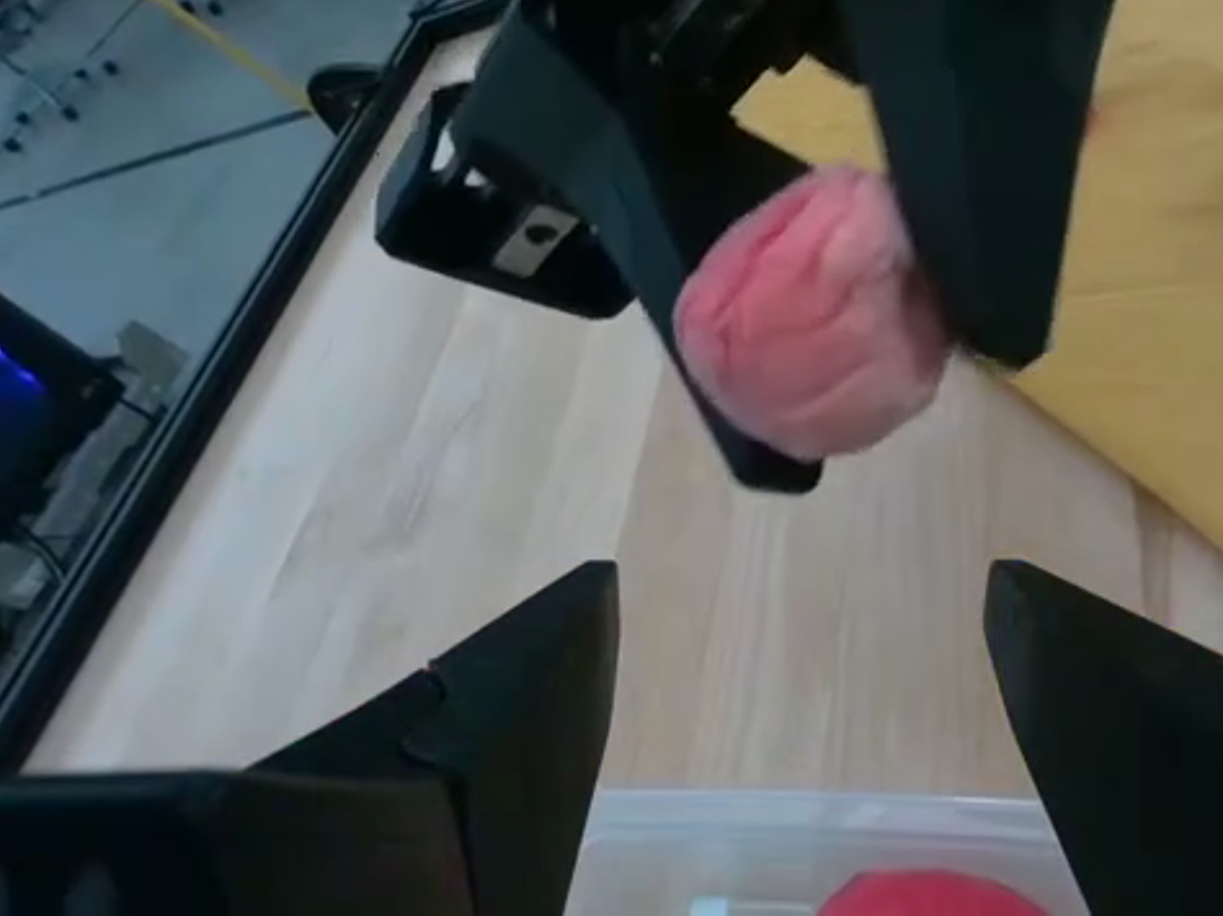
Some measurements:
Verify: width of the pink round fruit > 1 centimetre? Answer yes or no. yes
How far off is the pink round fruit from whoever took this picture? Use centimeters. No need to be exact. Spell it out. eight centimetres
